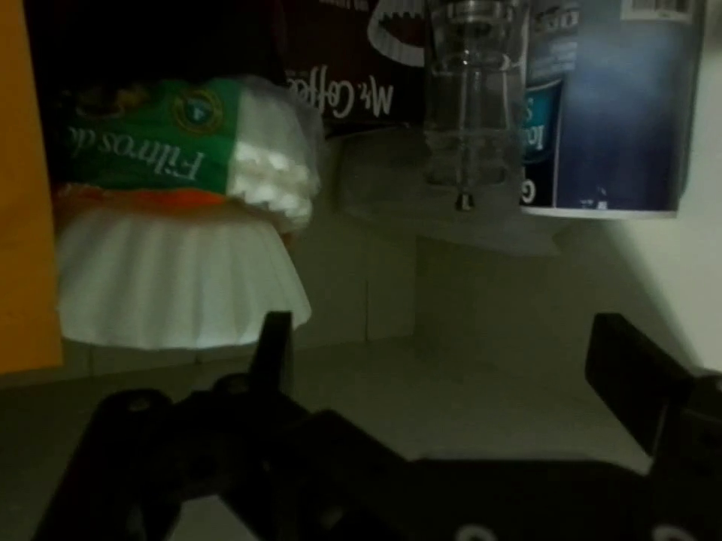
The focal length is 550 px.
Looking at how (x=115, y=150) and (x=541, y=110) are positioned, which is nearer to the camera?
(x=115, y=150)

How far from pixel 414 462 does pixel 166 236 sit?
0.144m

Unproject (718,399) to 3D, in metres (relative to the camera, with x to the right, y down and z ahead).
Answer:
(0.071, 0.026, 0.114)

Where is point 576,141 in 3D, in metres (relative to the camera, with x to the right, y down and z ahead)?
(0.111, -0.067, 0.292)

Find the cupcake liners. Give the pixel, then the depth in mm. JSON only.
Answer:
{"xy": [180, 281], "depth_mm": 197}

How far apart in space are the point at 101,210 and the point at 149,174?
0.023m

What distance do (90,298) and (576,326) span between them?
1.032 feet

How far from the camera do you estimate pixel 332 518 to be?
3.27 inches

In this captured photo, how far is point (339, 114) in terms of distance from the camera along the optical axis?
0.334 m

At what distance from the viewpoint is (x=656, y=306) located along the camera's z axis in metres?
0.335

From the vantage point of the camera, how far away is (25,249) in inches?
6.87

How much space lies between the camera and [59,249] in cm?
18.9

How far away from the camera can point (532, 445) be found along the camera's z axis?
32.5 centimetres

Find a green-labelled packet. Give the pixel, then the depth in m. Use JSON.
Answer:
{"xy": [158, 139], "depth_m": 0.187}

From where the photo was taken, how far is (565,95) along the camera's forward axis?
0.292 metres

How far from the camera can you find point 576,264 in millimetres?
384

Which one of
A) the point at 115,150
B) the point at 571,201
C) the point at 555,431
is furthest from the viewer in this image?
the point at 555,431

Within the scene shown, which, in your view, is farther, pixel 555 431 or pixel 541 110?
pixel 555 431

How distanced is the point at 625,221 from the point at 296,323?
231mm
